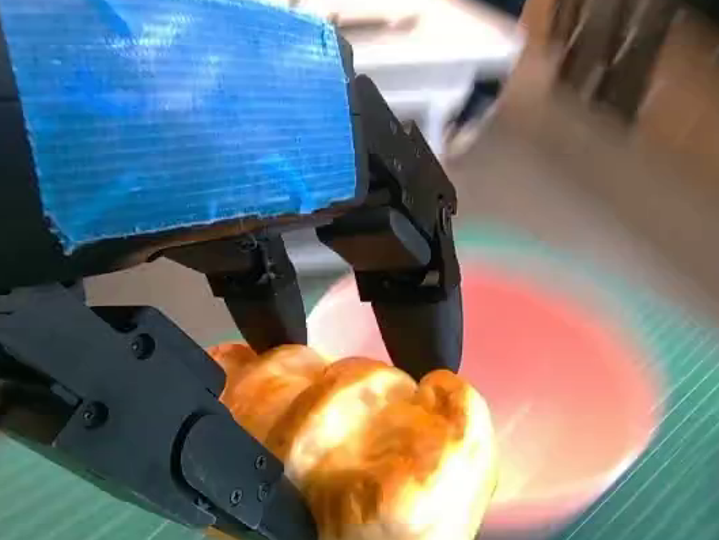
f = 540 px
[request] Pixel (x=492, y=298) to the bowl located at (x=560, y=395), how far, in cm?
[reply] 6.3 cm
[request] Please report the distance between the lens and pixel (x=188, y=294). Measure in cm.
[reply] 125.7 cm
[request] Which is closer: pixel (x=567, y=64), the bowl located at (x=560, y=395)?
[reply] the bowl located at (x=560, y=395)
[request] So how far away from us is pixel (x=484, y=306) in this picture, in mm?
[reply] 306 mm
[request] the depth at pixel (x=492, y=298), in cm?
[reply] 30.4 cm
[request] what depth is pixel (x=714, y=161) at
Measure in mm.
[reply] 1828 mm
